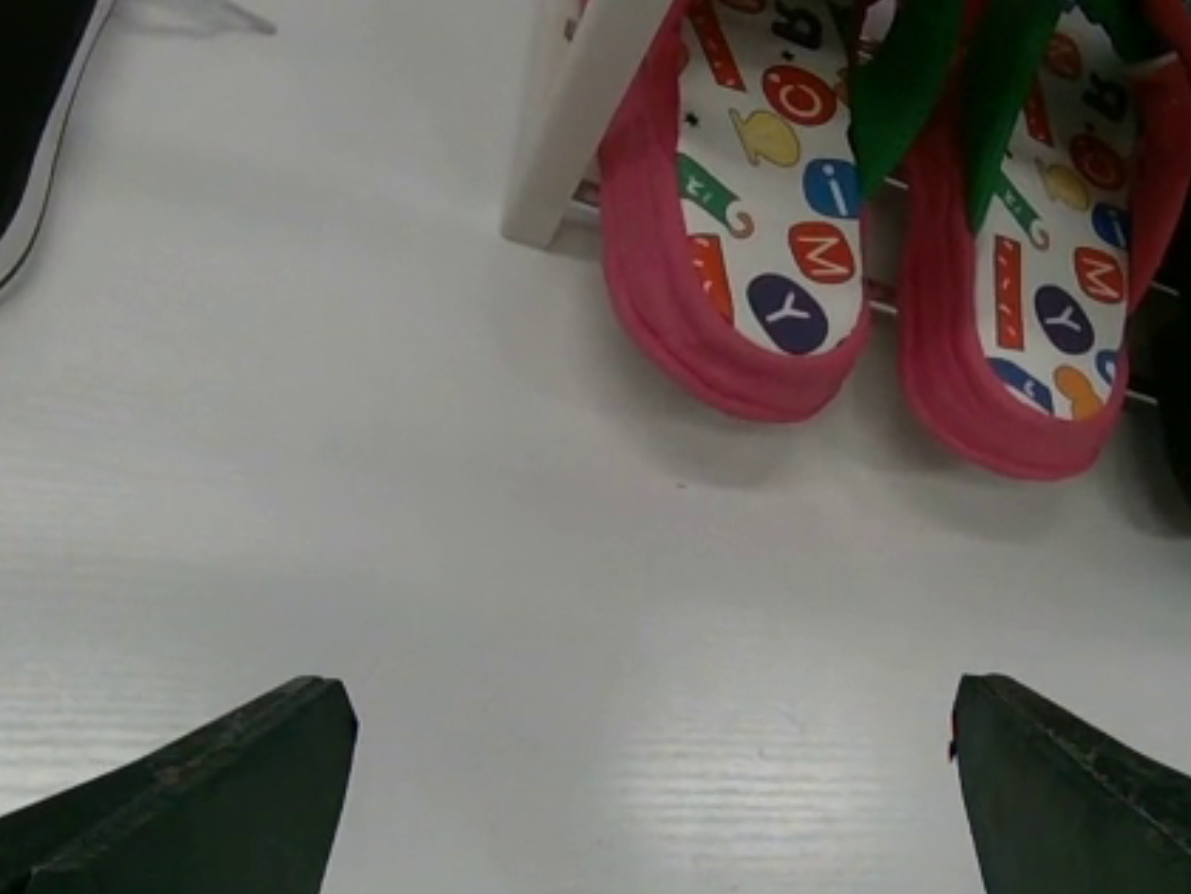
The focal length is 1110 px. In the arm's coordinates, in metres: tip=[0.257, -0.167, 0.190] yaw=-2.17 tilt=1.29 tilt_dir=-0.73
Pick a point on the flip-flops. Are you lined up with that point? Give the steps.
Flip-flops: pixel (758, 194)
Where the gripper would land if it went straight down: (406, 857)
Error right in the image: about 0.076 m
Error up in the image: about 0.190 m
Image right, in the arm's axes = (cos(yaw), sin(yaw)) = (cos(-2.17), sin(-2.17)) = (-0.564, -0.826)
Image up, in the arm's axes = (-sin(yaw), cos(yaw)) = (0.826, -0.564)
Move = error right * image right + error up * image up = 0.076 * (-0.564, -0.826) + 0.190 * (0.826, -0.564) = (0.114, -0.170) m
Goal = tip + move = (0.257, -0.167) + (0.114, -0.170) = (0.371, -0.337) m
Distance to move = sqrt(0.114^2 + (-0.170)^2) = 0.205 m
Lined up (within 0.02 m)? 0.205 >= 0.02, so no
